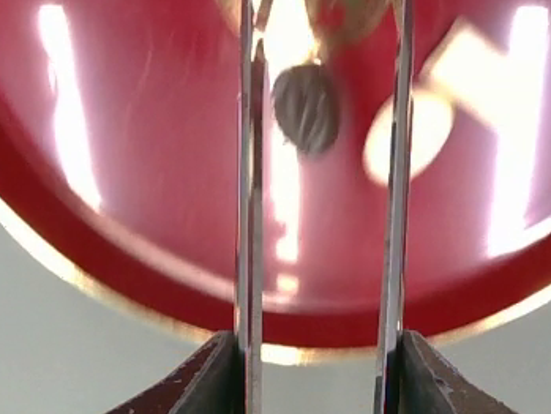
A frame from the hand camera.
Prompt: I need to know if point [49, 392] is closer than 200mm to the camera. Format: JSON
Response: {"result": false}

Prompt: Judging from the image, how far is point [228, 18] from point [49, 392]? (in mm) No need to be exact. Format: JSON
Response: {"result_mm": 204}

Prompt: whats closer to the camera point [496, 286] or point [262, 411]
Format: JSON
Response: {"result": "point [496, 286]"}

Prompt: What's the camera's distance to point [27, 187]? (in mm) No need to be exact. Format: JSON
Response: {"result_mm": 263}

